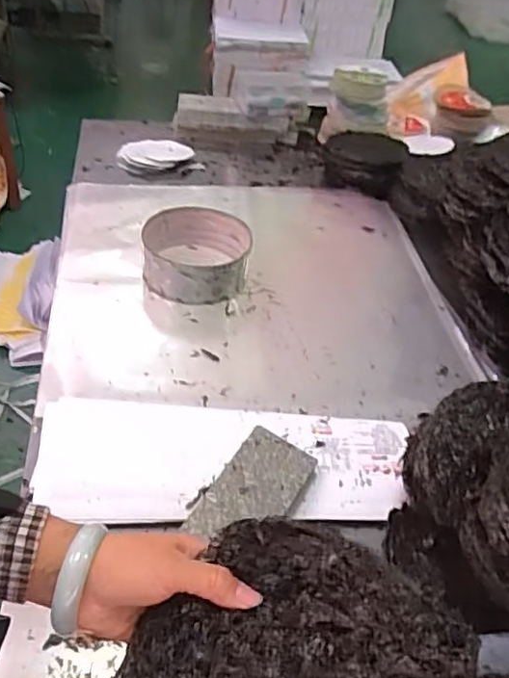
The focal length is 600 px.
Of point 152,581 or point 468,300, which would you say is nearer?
point 152,581

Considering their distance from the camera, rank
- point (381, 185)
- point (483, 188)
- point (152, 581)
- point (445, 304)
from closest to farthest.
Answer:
1. point (152, 581)
2. point (483, 188)
3. point (445, 304)
4. point (381, 185)

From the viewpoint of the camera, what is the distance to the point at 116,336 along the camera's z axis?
113.3cm

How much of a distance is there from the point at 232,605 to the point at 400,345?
2.700ft

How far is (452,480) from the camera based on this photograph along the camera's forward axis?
0.679 meters

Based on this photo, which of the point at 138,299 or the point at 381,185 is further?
the point at 381,185

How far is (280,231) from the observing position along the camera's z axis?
1272 mm

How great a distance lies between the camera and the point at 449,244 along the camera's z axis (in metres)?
1.281

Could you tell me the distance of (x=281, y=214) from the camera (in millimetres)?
1325

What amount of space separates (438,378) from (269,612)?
74.7 cm

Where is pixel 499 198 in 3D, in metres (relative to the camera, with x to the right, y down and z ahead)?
(0.381, -0.215, 1.009)

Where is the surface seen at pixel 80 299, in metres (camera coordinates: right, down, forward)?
(-0.334, -0.073, 1.125)

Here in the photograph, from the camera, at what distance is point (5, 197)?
2.371 meters

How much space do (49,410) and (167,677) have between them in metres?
0.563

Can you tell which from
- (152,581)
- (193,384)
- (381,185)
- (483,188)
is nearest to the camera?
(152,581)

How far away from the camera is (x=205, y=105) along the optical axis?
62.52 inches

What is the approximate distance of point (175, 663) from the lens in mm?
333

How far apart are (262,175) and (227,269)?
0.510m

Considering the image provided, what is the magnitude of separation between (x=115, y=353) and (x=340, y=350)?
43.1 cm

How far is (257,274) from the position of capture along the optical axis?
1154 mm

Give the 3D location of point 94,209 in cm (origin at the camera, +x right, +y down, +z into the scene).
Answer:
(-34.9, -27.8, 130.1)

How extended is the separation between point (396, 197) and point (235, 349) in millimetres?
577

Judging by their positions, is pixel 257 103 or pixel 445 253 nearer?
pixel 445 253
